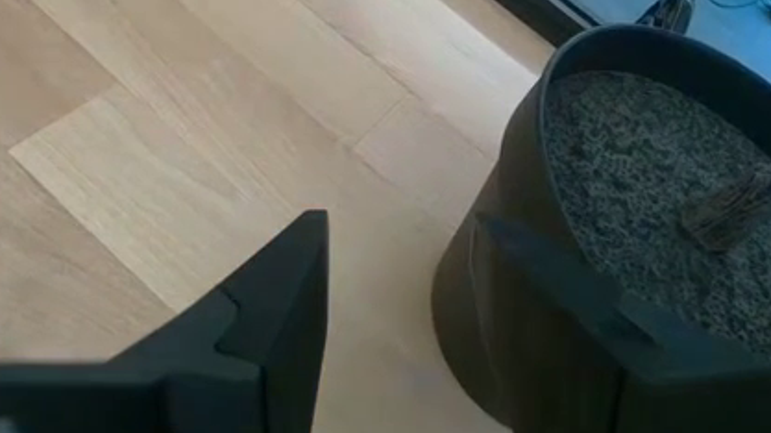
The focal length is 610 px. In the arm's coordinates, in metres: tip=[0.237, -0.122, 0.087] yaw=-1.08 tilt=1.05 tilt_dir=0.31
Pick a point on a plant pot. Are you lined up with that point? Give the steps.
Plant pot: pixel (690, 230)
Going straight down, the gripper lands at: (290, 395)
Gap right in the picture ~ 0.092 m
Gap up in the picture ~ 0.030 m
Picture right, in the arm's axes = (cos(yaw), sin(yaw)) = (cos(-1.08), sin(-1.08)) = (0.471, -0.882)
Picture up, in the arm's axes = (-sin(yaw), cos(yaw)) = (0.882, 0.471)
Move = gap right * picture right + gap up * picture up = 0.092 * (0.471, -0.882) + 0.030 * (0.882, 0.471) = (0.070, -0.067) m
Target = tip + move = (0.237, -0.122) + (0.070, -0.067) = (0.307, -0.189) m
Length of the move = sqrt(0.070**2 + (-0.067)**2) = 0.097 m
Lined up (within 0.02 m)? 0.097 >= 0.02, so no
